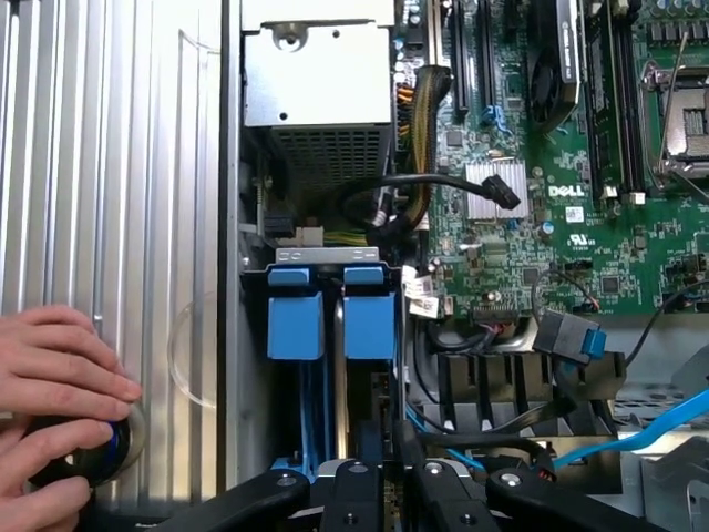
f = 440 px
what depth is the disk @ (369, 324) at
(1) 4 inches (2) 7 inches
(2) 7 inches
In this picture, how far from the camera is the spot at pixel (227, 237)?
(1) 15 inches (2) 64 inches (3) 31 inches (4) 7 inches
(4) 7 inches
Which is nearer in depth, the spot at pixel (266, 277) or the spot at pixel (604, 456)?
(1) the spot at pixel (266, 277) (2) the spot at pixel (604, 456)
(1) the spot at pixel (266, 277)
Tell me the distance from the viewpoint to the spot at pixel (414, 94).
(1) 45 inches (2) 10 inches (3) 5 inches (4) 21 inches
(2) 10 inches
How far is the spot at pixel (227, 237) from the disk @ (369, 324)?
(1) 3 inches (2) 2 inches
(1) 3 inches
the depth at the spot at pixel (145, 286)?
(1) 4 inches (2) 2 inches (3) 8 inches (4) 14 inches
(4) 14 inches
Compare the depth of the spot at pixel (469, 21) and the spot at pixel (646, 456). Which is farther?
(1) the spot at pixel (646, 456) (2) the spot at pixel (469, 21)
(2) the spot at pixel (469, 21)
